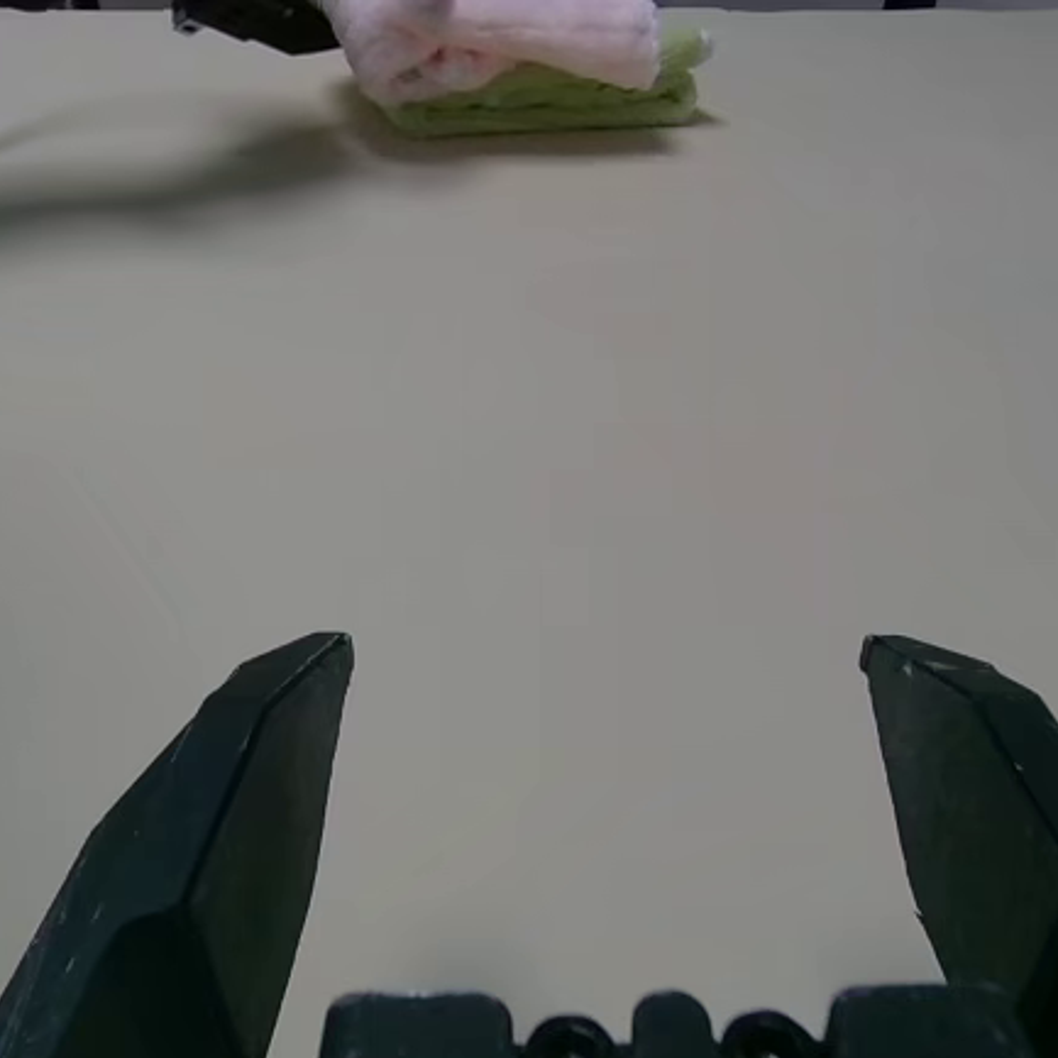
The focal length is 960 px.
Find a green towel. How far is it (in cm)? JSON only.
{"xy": [533, 96], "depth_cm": 49.1}
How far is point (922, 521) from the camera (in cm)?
26.8
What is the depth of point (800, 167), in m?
0.49
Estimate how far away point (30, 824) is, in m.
0.17
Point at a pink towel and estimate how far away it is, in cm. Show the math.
Pixel: (414, 50)
Edge pixels: (345, 52), (656, 52)
Apparent span = 656 - 345 = 311 px
True span ~ 15.0 cm
Distance = focal length * true span / apparent span = 960 * 15.0 / 311 = 46.3 cm
